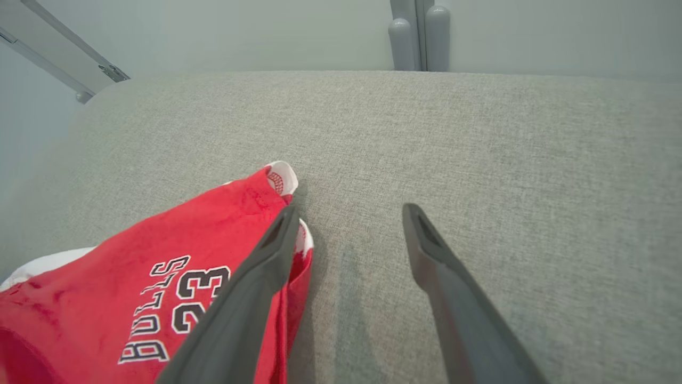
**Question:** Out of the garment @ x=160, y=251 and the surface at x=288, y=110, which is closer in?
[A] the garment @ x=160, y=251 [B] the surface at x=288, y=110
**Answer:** [A]

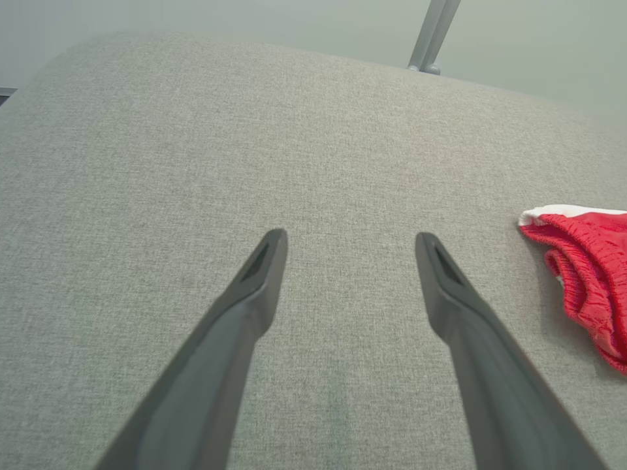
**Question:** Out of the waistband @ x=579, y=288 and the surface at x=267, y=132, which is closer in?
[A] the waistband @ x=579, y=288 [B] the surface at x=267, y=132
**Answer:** [A]

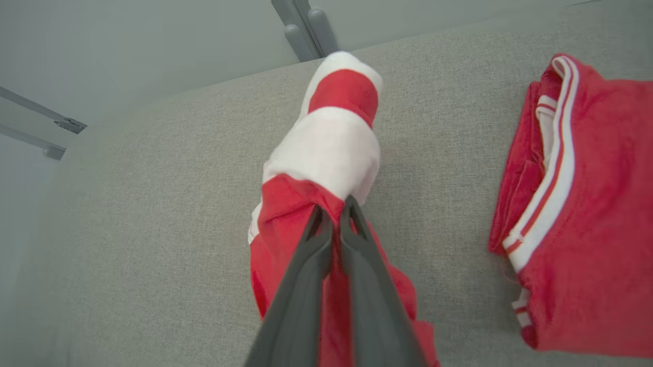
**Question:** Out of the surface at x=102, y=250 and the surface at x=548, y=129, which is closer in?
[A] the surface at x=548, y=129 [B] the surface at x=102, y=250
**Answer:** [A]

